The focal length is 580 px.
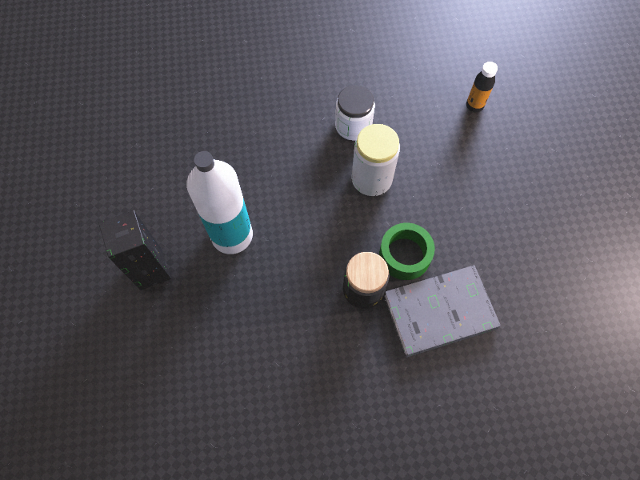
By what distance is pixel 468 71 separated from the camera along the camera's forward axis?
136.9 cm

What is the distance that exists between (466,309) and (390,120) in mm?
470

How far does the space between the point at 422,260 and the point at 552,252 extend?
0.284m

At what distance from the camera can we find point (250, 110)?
4.365 ft

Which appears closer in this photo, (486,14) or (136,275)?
(136,275)

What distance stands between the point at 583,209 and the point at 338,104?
22.41 inches

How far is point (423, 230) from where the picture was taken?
1.161 m

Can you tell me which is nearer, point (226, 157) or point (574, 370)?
point (574, 370)

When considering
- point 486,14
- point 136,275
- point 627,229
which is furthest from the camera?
point 486,14

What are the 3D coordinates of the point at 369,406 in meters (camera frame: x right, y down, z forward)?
(0.092, 0.312, 1.078)

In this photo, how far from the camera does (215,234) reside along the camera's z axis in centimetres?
110.6

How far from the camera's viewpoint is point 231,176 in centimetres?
98.4

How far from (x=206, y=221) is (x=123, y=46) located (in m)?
0.616

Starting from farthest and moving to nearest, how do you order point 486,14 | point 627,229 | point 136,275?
point 486,14 → point 627,229 → point 136,275

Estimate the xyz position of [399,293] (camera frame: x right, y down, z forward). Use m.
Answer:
(0.156, 0.104, 1.131)

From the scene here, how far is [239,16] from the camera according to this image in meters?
1.436

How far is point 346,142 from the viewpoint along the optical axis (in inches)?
51.05

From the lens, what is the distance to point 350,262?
1.066 meters

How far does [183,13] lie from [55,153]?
47.3 cm

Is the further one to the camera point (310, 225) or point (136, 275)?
point (310, 225)

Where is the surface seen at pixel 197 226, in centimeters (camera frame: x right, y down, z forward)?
(-25.9, -2.8, 121.9)

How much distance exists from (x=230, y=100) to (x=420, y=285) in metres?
0.615

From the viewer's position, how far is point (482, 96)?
126.9cm
